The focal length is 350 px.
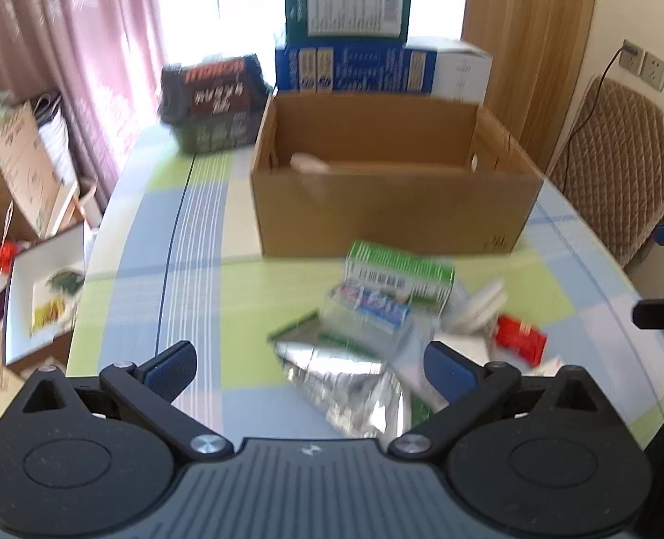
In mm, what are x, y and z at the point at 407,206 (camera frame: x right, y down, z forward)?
(81, -66, 359)

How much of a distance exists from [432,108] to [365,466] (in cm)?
52.1

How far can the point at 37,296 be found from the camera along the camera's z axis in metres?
0.66

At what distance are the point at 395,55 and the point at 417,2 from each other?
19.62 inches

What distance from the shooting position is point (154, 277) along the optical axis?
42.7 centimetres

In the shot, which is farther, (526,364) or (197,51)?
(197,51)

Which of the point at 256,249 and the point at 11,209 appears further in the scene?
the point at 11,209

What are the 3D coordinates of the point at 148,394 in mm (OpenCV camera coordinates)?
(-44, 31, 73)

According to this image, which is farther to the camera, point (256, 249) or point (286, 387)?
point (256, 249)

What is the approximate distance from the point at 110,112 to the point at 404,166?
1.44 metres

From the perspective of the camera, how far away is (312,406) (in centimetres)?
32.8

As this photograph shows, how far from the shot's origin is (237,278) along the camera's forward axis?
0.43 meters

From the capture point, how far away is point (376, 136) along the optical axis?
19.99 inches

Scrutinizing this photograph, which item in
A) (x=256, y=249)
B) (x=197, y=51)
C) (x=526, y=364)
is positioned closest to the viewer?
(x=526, y=364)

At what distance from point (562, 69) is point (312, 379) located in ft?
3.51

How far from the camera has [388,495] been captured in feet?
0.16

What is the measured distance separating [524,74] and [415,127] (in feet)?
1.85

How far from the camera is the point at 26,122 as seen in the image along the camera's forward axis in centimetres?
79.2

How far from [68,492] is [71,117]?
5.641 feet

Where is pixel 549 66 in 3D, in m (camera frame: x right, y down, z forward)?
(0.632, -0.565, 0.721)

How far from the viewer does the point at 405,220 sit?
1.226ft

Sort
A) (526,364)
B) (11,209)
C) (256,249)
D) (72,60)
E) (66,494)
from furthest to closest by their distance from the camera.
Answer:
(72,60)
(11,209)
(256,249)
(526,364)
(66,494)

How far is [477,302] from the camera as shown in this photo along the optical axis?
0.33m
